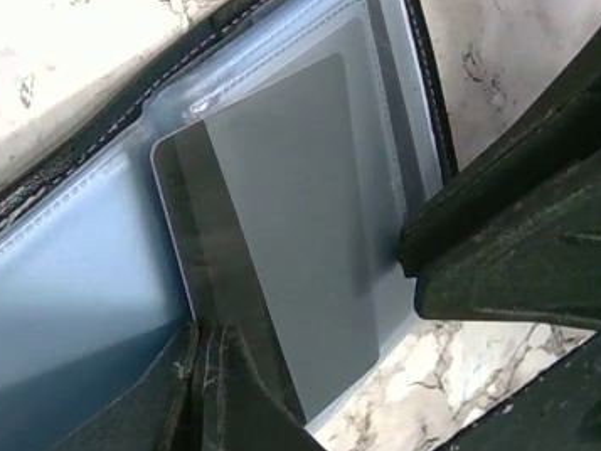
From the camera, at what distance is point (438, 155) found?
0.204 metres

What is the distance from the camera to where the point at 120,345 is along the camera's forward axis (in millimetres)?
140

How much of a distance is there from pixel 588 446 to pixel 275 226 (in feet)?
0.803

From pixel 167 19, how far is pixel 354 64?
0.049 m

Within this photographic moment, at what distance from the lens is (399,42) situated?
185 mm

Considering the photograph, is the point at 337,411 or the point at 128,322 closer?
the point at 128,322

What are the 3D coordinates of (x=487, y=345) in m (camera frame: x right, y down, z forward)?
(0.064, 0.042, 0.258)

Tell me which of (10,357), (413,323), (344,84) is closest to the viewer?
(10,357)

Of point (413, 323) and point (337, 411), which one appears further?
point (413, 323)

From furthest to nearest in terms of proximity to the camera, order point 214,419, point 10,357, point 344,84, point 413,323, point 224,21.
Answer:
point 413,323, point 344,84, point 224,21, point 10,357, point 214,419

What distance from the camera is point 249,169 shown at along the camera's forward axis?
6.09 inches

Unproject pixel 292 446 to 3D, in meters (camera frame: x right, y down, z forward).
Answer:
(-0.001, 0.025, 0.083)

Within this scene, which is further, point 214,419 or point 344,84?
point 344,84

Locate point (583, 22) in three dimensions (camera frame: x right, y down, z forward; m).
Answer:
(0.099, -0.072, 0.270)

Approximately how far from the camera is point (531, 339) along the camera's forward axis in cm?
28.1

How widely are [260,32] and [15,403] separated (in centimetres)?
8.9

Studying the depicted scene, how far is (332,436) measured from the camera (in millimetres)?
205

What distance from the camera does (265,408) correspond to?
96mm

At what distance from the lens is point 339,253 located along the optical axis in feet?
0.586

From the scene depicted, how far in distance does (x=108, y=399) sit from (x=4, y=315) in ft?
0.091

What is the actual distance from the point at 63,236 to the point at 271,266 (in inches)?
1.98

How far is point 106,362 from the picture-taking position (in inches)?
5.43

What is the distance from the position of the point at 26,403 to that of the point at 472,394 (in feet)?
0.566
